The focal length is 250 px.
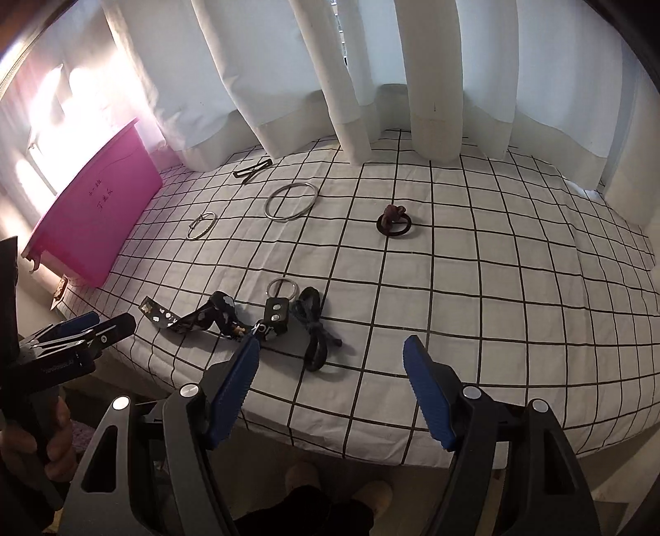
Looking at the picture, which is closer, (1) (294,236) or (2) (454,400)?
(2) (454,400)

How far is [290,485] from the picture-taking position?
66.9 centimetres

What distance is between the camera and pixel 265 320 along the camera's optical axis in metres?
0.212

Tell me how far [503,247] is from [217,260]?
32.5 centimetres

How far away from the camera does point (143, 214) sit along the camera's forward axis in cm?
42.4

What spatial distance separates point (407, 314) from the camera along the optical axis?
0.680 feet

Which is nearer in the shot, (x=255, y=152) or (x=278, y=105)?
(x=278, y=105)

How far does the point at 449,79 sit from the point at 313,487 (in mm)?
1057

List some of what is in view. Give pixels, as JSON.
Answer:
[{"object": "larger silver bangle", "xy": [267, 208]}, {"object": "pink plastic bin", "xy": [99, 215]}, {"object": "dark red hair tie", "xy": [390, 215]}, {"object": "metal ring", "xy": [283, 289]}]

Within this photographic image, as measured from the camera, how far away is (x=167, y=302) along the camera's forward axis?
0.273 meters

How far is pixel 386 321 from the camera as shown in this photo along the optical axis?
0.208m

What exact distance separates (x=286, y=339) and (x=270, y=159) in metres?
0.306

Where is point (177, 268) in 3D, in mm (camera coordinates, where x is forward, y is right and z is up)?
(301, -210, 17)

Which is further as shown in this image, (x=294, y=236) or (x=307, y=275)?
(x=294, y=236)

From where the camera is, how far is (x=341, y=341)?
202mm

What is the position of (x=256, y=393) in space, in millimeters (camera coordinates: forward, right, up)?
(195, -64, -96)

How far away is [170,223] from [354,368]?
1.266ft

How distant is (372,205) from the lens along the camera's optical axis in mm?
285
